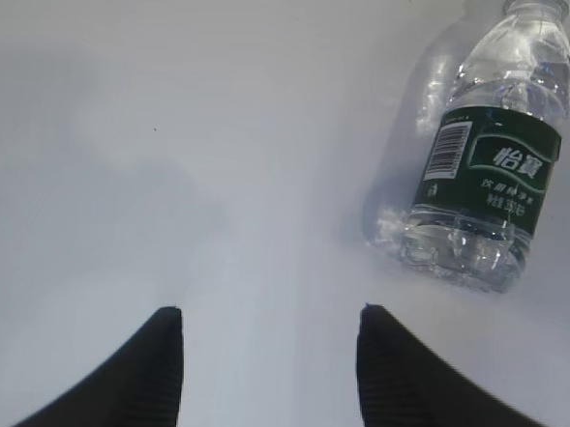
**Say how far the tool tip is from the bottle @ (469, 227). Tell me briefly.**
Around 147 mm to the bottle.

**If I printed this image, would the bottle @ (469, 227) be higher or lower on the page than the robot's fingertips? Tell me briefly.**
In the image, the bottle @ (469, 227) appears higher than the robot's fingertips.

